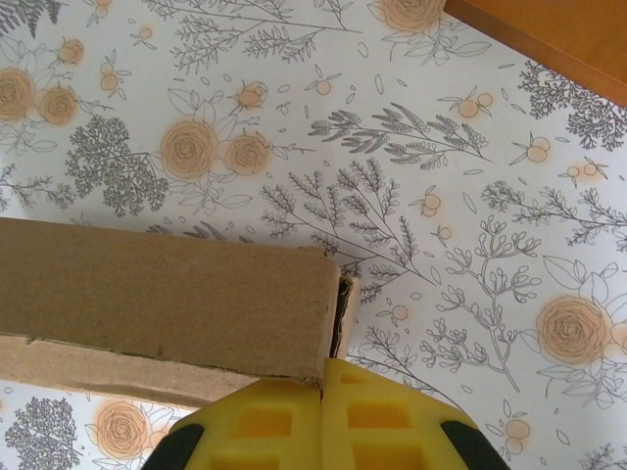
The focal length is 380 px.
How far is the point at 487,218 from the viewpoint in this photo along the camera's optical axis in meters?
0.226

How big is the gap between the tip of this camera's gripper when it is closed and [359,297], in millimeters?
141

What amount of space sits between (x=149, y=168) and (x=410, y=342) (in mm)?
205

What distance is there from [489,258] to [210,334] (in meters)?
0.190

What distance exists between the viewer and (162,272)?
0.327 feet

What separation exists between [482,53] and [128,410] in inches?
12.76

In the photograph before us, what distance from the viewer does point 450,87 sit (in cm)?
23.2

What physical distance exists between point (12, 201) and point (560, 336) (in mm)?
376

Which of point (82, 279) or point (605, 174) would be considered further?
point (605, 174)

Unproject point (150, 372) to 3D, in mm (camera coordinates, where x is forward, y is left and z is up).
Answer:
(89, 39, -32)

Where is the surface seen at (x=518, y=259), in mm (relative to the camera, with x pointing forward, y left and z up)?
(223, -119, -15)

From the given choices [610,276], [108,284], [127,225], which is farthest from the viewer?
[127,225]

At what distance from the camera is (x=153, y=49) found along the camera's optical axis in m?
0.262

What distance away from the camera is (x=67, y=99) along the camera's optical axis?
0.887 ft

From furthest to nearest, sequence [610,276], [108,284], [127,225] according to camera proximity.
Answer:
[127,225], [610,276], [108,284]

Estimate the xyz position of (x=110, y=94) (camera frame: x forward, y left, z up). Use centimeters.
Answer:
(26.5, 14.4, 9.8)

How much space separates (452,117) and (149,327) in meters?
0.210

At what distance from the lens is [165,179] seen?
257mm

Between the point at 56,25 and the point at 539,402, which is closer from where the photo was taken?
the point at 539,402

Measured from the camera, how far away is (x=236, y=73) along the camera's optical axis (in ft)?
0.827

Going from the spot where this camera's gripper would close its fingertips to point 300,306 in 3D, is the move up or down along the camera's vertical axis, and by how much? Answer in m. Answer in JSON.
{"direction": "up", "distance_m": 0.019}

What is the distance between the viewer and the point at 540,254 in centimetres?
22.1

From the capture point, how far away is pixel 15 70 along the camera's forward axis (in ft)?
0.910

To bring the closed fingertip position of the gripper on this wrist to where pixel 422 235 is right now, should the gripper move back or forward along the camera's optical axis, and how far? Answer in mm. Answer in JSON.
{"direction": "forward", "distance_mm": 138}

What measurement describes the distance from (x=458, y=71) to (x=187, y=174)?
18.4 cm

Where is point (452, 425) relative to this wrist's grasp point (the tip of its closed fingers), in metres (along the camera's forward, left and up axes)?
(-0.031, -0.021, 0.004)

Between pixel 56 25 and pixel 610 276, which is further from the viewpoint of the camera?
pixel 56 25
